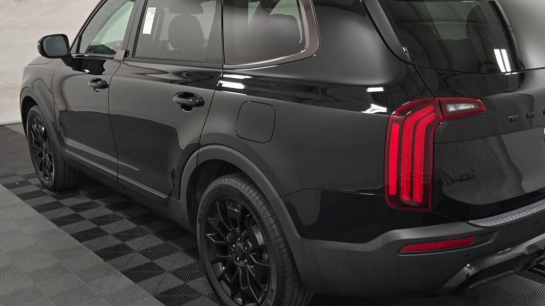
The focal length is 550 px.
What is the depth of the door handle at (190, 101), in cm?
257.6
